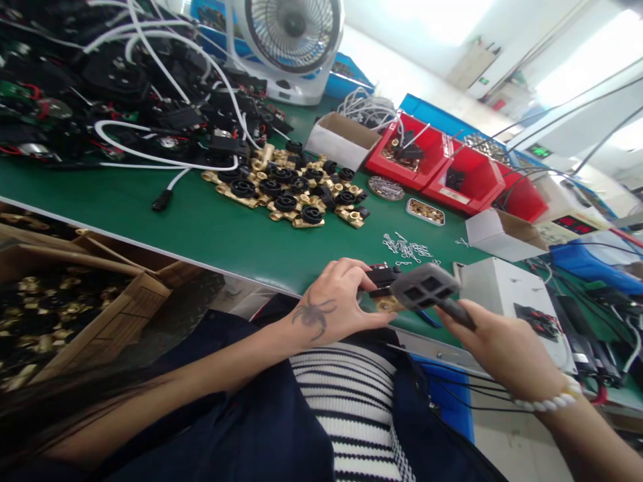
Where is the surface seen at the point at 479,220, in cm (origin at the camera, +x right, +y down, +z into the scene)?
(38.8, -6.7, 49.7)

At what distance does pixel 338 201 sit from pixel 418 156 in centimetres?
34.3

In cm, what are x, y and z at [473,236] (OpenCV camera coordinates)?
(36.6, -1.3, 48.7)

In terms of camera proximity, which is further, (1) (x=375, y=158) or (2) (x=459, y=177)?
(2) (x=459, y=177)

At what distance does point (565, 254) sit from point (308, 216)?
2.384 ft

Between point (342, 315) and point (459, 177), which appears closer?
point (342, 315)

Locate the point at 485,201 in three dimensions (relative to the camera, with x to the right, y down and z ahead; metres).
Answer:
(0.407, -0.128, 0.506)

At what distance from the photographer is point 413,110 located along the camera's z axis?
895 mm

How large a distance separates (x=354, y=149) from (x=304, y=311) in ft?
1.428

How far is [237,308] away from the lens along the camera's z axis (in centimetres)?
49.9

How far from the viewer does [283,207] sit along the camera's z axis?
1.065 feet

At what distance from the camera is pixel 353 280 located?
0.715ft

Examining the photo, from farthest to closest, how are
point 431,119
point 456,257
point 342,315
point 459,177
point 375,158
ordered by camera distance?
point 431,119 → point 459,177 → point 375,158 → point 456,257 → point 342,315

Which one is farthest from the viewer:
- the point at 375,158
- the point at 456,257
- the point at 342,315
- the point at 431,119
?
the point at 431,119

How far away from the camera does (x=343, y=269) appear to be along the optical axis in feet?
0.768

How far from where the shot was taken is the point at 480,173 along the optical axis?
0.586 metres

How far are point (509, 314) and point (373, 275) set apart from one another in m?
0.221

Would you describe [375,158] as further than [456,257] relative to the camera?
Yes

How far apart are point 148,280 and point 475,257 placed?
0.725 m

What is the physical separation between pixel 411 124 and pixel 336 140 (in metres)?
0.276

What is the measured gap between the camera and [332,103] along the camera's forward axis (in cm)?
69.4

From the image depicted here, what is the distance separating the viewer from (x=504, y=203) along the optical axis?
0.608m

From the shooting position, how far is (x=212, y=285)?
2.460 ft
